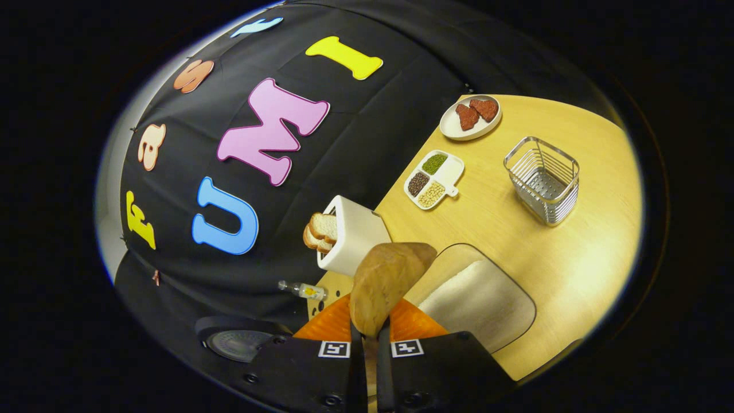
- If I'm looking through this camera, how far away is the small bottle at (304, 291)?
- ~56 cm
- If I'm looking through this camera, how far away is pixel (382, 331)?
- ~8 cm
- If I'm looking through this camera, how far away is pixel (268, 280)?
- ~68 cm
- If I'm looking through this camera, how far away is pixel (448, 167)?
- ~41 cm
- If I'm looking through this camera, how far away is pixel (511, 268)?
- ~20 cm
- If I'm looking through this camera, how far away is pixel (309, 268)?
- ~75 cm
